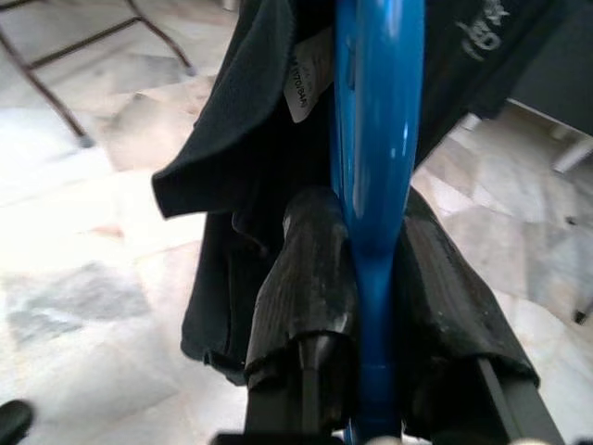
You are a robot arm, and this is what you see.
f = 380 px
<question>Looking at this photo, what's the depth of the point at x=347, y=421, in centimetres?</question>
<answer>6.0 cm</answer>
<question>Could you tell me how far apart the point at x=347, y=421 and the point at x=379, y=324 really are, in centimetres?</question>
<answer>1.6 cm</answer>
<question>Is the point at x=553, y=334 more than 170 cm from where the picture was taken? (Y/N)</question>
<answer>N</answer>
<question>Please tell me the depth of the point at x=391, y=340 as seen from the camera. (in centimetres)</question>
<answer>6.1 cm</answer>
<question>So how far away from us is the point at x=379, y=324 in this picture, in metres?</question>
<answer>0.061 m</answer>
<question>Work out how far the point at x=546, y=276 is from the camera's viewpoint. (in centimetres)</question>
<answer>107.4 cm</answer>
